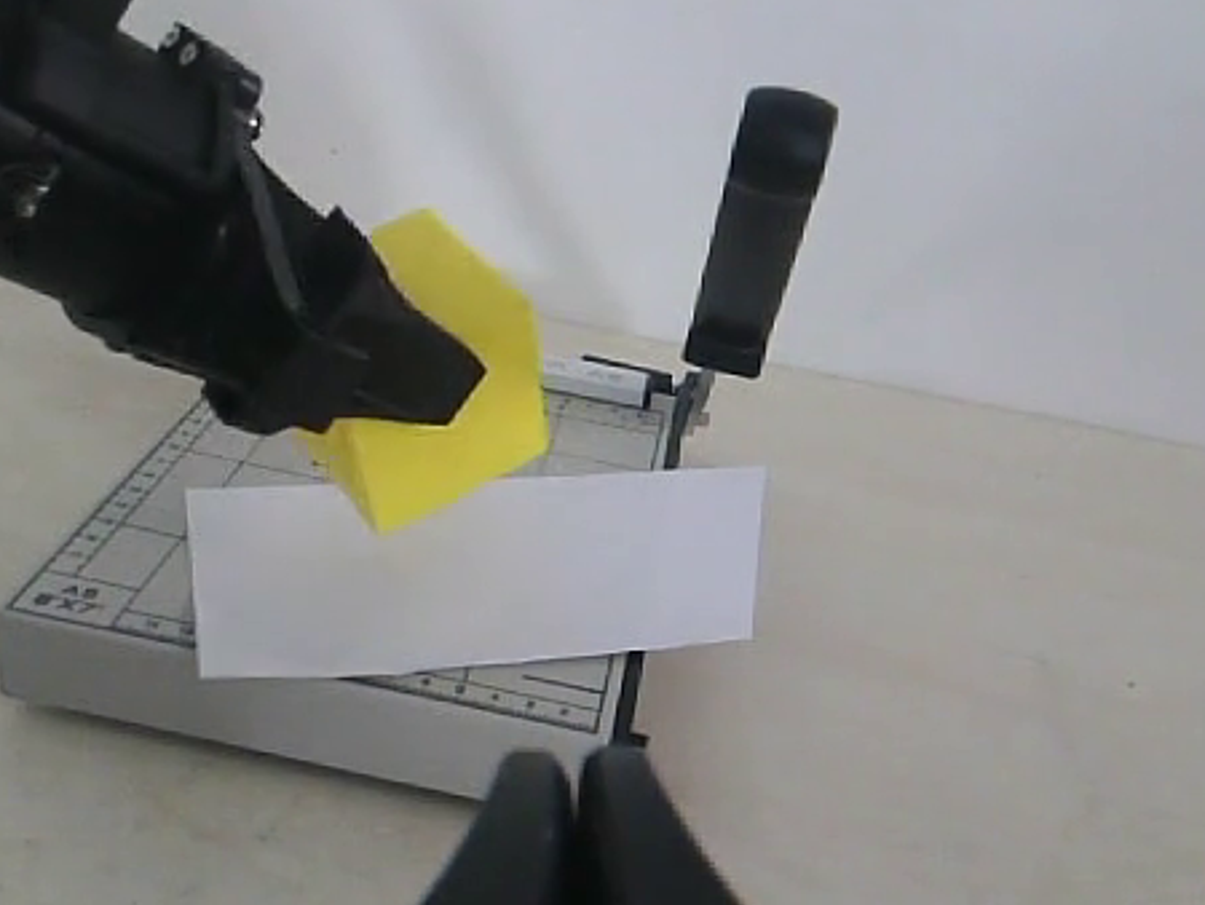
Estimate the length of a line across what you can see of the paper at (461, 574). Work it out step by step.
True size ≈ 17.9 cm
Endpoints: (193, 585), (755, 564)
Apparent size = √((755 − 193)² + (585 − 564)²) = 562 px
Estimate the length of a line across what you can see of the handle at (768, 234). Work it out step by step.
True size ≈ 1.7 cm
Endpoints: (718, 222), (798, 242)
Apparent size = √((798 − 718)² + (242 − 222)²) = 82 px
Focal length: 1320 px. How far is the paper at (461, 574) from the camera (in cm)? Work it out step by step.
Distance = focal length × true size ÷ apparent size = 1320 × 17.9 ÷ 562 = 42.0 cm
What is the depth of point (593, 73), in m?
0.627
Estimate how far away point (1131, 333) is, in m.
0.641
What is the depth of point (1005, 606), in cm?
51.6
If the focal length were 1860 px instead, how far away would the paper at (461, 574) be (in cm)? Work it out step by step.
Distance = focal length × true size ÷ apparent size = 1860 × 17.9 ÷ 562 = 59.2 cm
